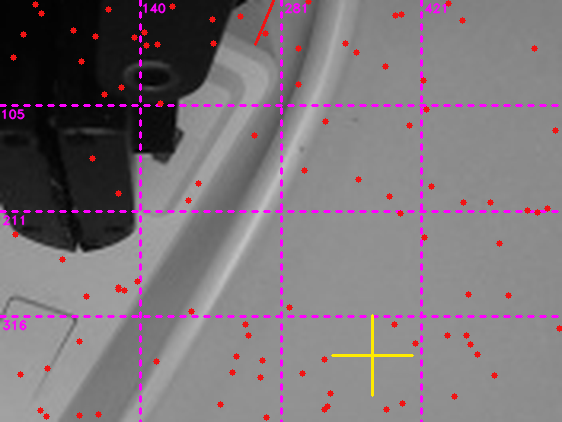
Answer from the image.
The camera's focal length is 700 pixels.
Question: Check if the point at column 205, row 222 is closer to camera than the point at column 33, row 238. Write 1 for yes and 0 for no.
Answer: 0

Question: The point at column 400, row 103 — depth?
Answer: 143 mm

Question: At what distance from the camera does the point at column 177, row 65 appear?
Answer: 68 mm

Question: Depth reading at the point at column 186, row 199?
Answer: 118 mm

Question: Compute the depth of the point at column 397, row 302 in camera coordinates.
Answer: 175 mm

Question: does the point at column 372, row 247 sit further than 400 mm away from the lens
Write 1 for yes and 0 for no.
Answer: 0

